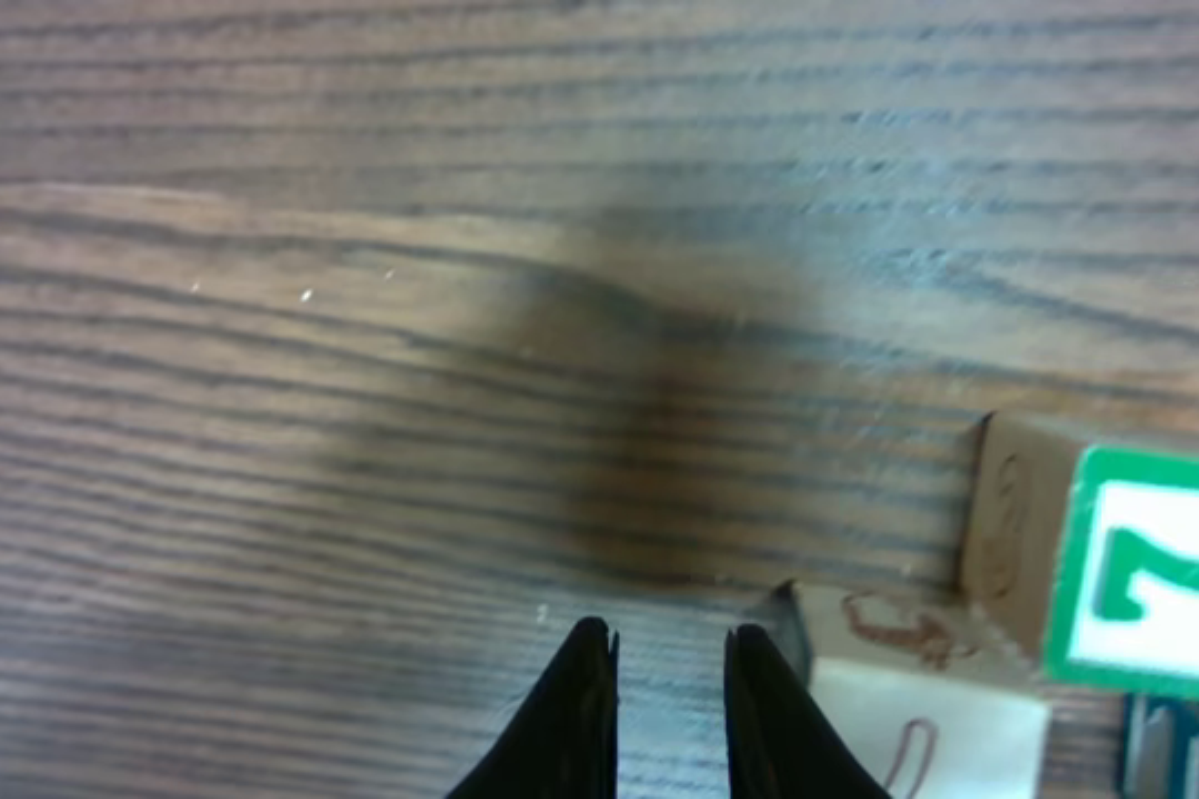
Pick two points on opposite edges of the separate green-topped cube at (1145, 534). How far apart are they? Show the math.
True size ≈ 2.9 cm
Edges: (1112, 688), (1163, 452)
Size in pixels = √((1163 − 1112)² + (688 − 452)²) = 241 px
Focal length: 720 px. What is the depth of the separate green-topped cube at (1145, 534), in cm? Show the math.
Distance from the camera = focal length × true size ÷ size in pixels = 720 × 2.9 ÷ 241 = 8.7 cm
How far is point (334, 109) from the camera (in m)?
0.115
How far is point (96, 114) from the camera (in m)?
0.116
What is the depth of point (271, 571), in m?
0.121
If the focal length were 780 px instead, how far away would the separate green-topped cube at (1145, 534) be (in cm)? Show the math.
Distance from the camera = focal length × true size ÷ size in pixels = 780 × 2.9 ÷ 241 = 9.4 cm
